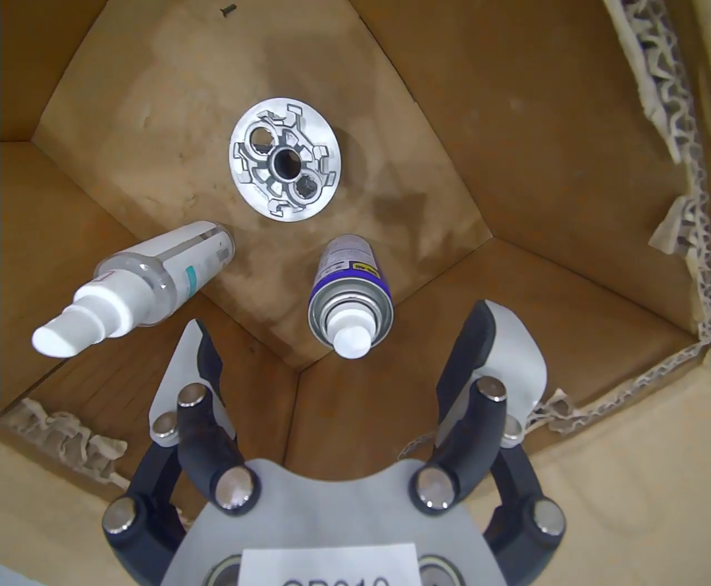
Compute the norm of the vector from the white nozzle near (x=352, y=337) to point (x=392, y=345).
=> 97mm
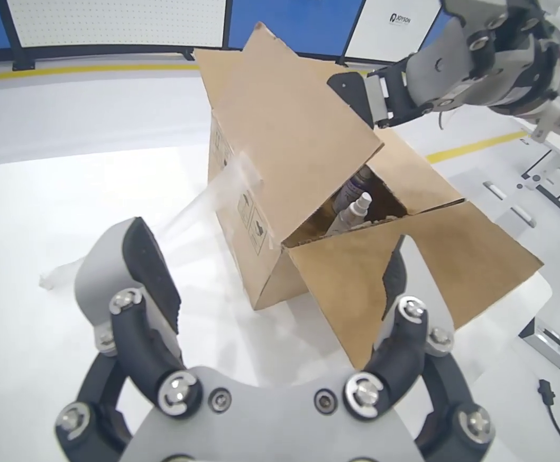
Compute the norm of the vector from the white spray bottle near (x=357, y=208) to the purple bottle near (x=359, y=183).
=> 106mm
